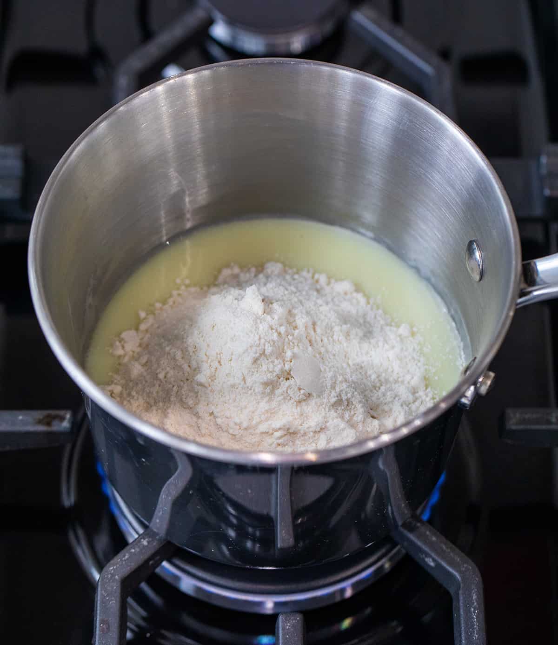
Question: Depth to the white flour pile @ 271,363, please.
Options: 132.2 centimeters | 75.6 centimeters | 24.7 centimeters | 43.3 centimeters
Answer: 43.3 centimeters

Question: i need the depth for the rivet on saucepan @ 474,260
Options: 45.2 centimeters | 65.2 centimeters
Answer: 45.2 centimeters

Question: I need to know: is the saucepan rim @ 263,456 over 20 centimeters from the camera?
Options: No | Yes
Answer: Yes

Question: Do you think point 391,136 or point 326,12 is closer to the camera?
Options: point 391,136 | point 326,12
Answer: point 391,136

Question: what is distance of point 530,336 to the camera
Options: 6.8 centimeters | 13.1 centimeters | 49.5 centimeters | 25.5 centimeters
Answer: 49.5 centimeters

